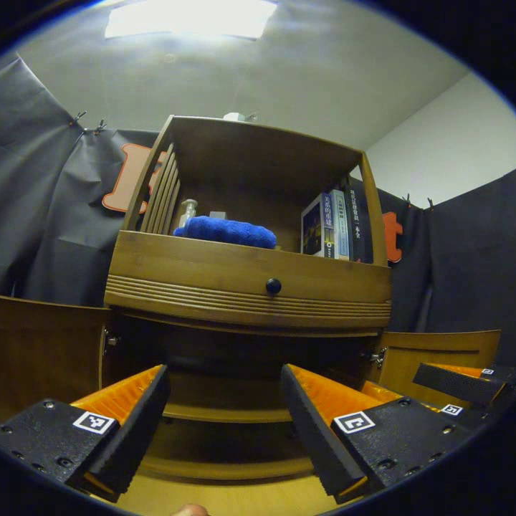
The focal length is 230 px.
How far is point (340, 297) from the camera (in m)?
0.356
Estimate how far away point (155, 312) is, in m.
0.334
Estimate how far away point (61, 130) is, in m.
0.591
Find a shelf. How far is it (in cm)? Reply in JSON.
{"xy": [227, 402], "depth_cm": 42.2}
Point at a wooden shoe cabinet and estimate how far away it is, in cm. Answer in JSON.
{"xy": [248, 283], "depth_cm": 35.2}
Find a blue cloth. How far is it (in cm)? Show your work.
Pixel: (227, 232)
Endpoints: (185, 225), (276, 238)
Span in pixels = sqrt((276 - 185)**2 + (238 - 225)**2) = 92 px
Real span ~ 17.1 cm
Depth = focal length * real span / span in pixels = 230 * 17.1 / 92 = 42.8 cm
